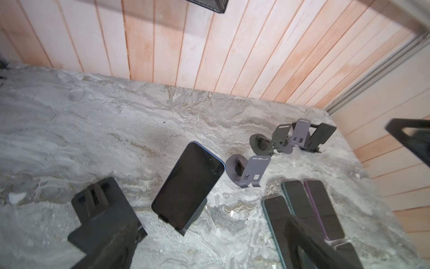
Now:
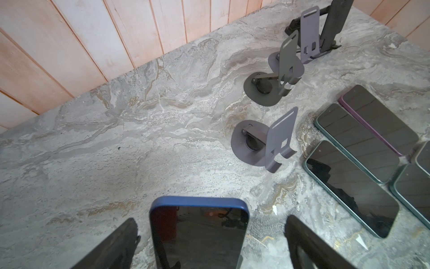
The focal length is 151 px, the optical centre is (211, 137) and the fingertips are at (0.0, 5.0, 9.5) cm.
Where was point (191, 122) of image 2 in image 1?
[210, 135]
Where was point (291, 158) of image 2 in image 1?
[257, 192]
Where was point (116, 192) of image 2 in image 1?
[150, 142]
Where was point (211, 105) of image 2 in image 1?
[226, 134]
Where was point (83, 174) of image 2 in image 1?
[139, 122]
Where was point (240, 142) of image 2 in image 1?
[232, 164]
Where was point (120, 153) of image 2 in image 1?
[163, 125]
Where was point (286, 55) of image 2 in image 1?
[279, 133]
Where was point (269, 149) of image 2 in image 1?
[245, 173]
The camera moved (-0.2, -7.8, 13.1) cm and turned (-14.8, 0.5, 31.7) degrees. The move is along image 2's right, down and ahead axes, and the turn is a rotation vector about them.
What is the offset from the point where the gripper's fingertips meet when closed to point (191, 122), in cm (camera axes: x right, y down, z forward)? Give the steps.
Match in image 1: (210, 135)
Lens distortion: small
With the camera's turn undone = (210, 135) rotated by (14.8, -0.5, -31.7) degrees = (197, 98)
Disparity in y = 98 - 122 = -24 px
Pixels from centre = 98 - 137 = -39 px
Depth = (focal length * move down - pixels from centre * move ahead) / disparity = (151 * (-7.8) - (-39) * 13.1) / (-24) = (-1177.8 - (-510.9)) / (-24) = -666.9 / (-24) = 27.8 cm
Right of the camera ~ -3.6 cm
Down from the camera ~ -2.6 cm
From the fingertips = (right, down, depth) - fingertips = (-3.6, -2.6, 27.8) - (0.0, 5.0, 9.5) = (-3.6, -7.6, 18.3) cm
Between the fingers? no
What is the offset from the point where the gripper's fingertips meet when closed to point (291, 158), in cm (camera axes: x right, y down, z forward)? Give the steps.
Match in image 1: (257, 192)
Lens distortion: small, but non-square pixels can throw off triangulation
Depth by eye ~ 26.4 cm
Right of the camera ~ 14.1 cm
Down from the camera ~ 3.5 cm
From the fingertips = (right, down, depth) - fingertips = (14.1, 3.5, 26.4) - (0.0, 5.0, 9.5) = (14.1, -1.5, 16.9) cm
Between the fingers? no
